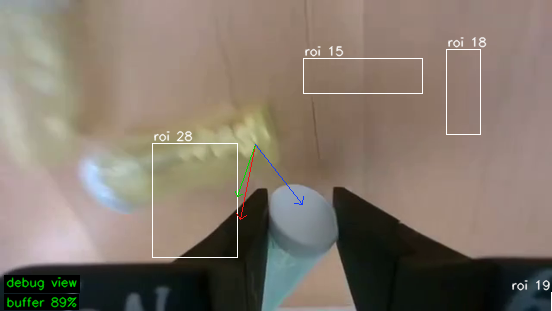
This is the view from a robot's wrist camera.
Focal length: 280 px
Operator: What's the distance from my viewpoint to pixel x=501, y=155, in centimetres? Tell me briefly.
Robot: Somewhere near 10.8cm.
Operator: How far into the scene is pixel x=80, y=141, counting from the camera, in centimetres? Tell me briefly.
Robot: About 11.9cm.
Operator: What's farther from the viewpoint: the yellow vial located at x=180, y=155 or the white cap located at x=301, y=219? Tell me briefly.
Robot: The yellow vial is more distant.
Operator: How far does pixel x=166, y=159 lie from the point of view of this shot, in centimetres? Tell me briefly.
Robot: Depth: 11.9cm.
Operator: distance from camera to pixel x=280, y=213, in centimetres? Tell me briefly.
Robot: That's 9.3cm.
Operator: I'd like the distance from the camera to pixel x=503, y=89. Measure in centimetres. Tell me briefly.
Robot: Its depth is about 9.5cm.
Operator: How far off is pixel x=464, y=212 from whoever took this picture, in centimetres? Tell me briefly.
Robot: Maybe 12.2cm.
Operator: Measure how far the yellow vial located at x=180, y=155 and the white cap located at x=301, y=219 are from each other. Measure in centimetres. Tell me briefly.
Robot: About 5.8cm apart.
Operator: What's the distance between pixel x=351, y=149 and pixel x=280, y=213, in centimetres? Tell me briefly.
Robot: I'd say 4.0cm.
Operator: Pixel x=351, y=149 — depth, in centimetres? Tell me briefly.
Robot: Estimated at 11.1cm.
